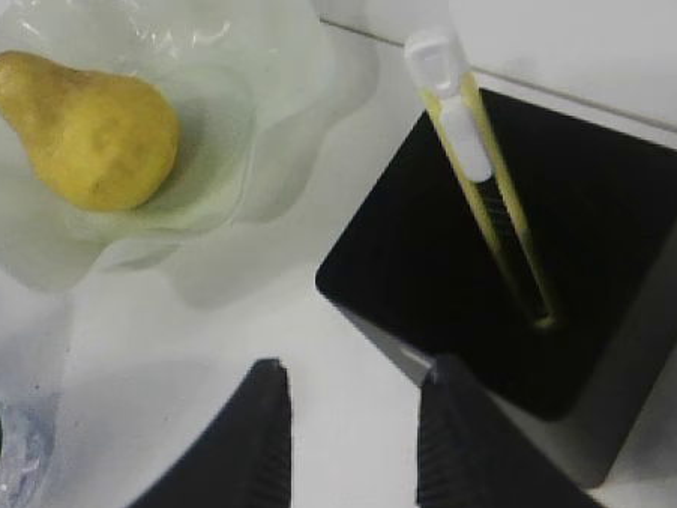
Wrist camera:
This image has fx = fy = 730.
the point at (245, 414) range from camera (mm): 97
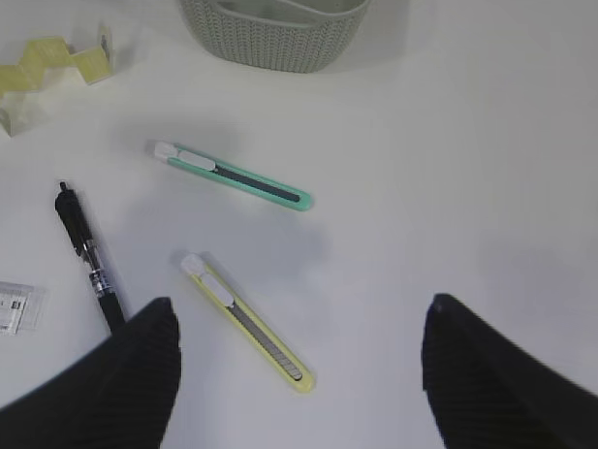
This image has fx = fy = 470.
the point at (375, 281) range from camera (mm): 368
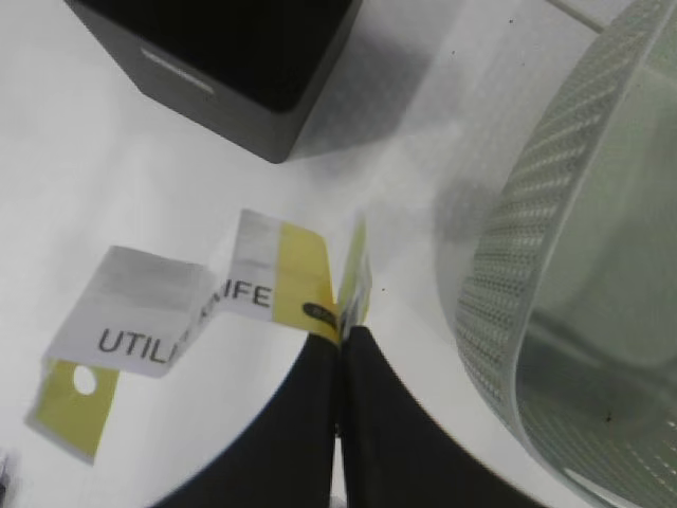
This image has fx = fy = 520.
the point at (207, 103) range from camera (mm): 176
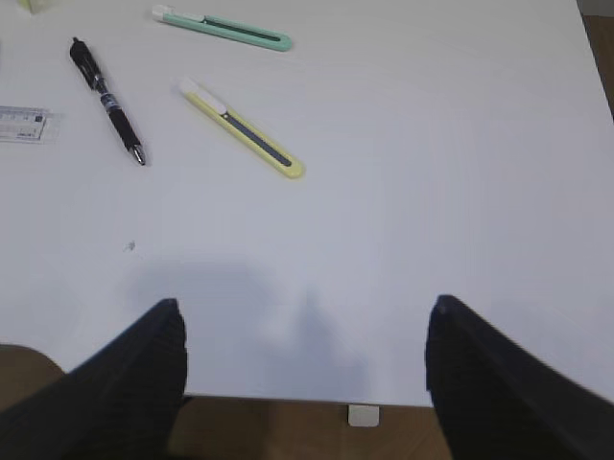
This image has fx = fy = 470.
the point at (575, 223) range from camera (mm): 367
